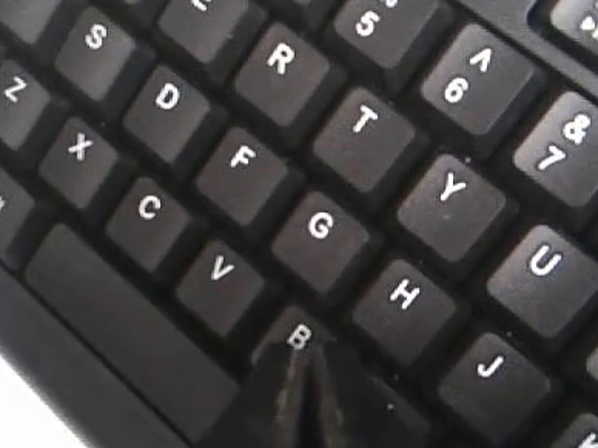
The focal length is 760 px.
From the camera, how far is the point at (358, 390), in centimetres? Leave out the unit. 9.8
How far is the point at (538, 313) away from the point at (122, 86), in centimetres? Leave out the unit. 8.7
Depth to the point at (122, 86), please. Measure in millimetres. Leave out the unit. 147
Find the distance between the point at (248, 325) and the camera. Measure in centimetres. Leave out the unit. 14.1
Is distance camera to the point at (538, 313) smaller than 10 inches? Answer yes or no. Yes.
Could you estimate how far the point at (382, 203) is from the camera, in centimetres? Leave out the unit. 13.2
